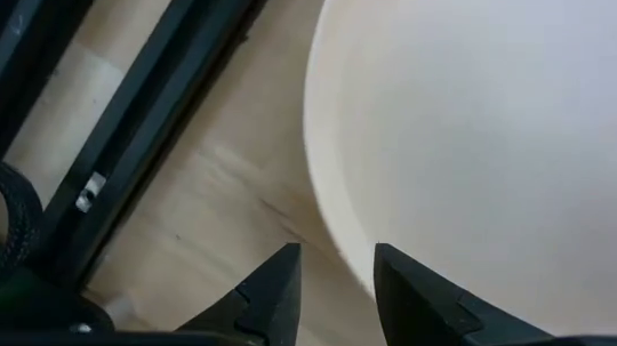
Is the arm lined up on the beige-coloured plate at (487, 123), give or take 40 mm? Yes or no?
no
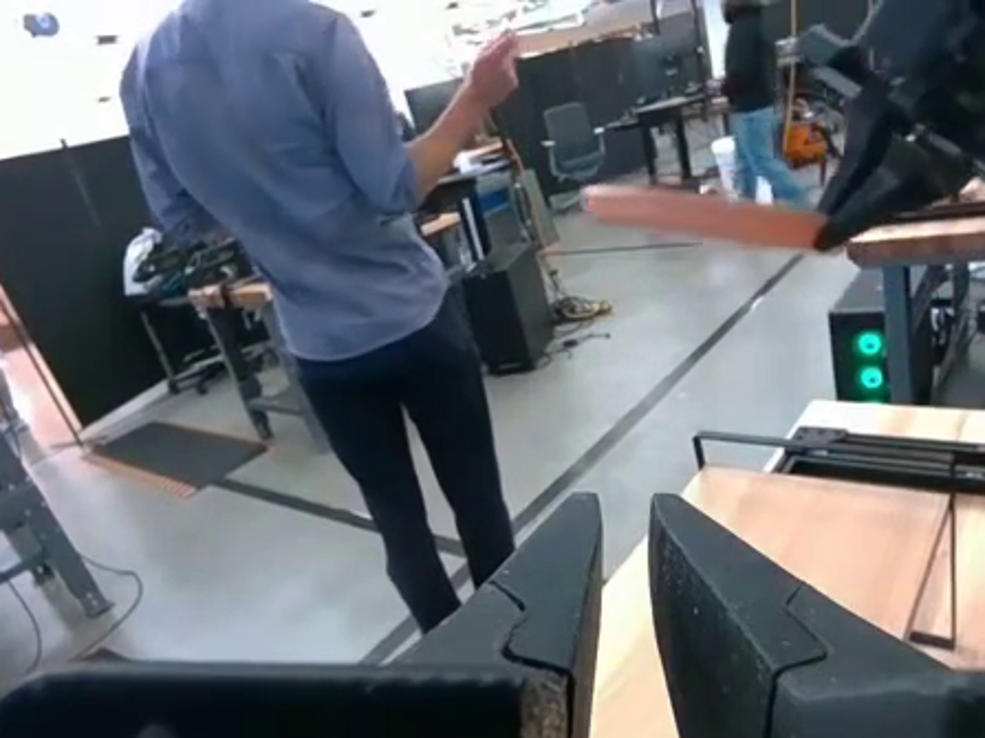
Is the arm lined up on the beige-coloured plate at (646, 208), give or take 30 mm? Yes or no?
no
